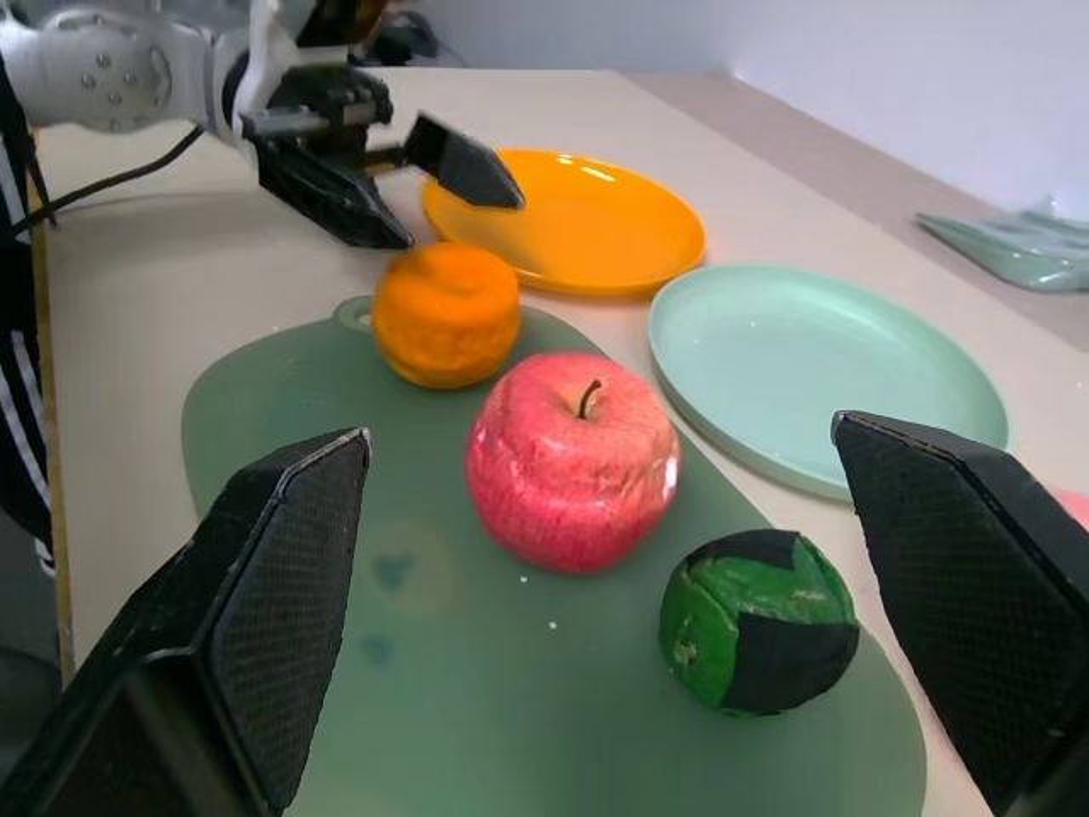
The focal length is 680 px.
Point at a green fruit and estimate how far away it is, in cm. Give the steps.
Location: (758, 634)
Endpoints: (665, 654), (849, 592)
Span in pixels = sqrt((849 - 665)^2 + (654 - 592)^2) = 194 px
Actual span: about 6.0 cm
Depth = focal length * actual span / span in pixels = 680 * 6.0 / 194 = 21.0 cm
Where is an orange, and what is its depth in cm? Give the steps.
Location: (444, 314)
Endpoints: (371, 316), (519, 316)
Span in pixels = 519 - 371 = 148 px
Actual span: about 6.7 cm
Depth = focal length * actual span / span in pixels = 680 * 6.7 / 148 = 30.8 cm
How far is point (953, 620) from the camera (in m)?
0.072
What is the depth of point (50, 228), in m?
0.386
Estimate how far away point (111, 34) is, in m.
0.304
